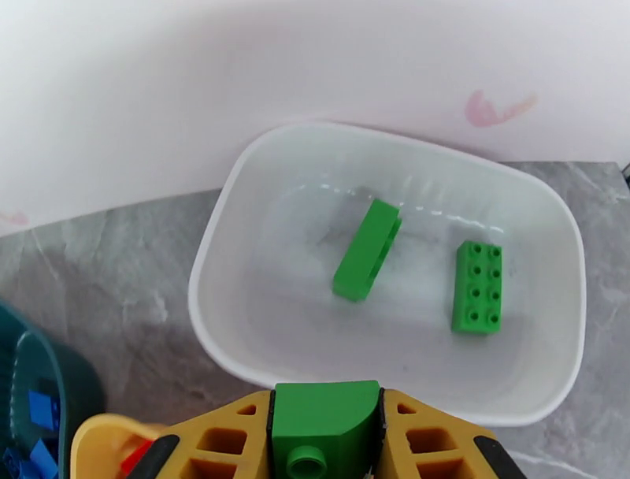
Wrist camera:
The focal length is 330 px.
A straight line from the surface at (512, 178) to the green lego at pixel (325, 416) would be 7.8 inches long.
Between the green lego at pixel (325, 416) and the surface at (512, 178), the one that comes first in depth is the green lego at pixel (325, 416).
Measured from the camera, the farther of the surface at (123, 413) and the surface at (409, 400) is the surface at (123, 413).
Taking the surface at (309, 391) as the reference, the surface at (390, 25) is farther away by 2.7 inches.
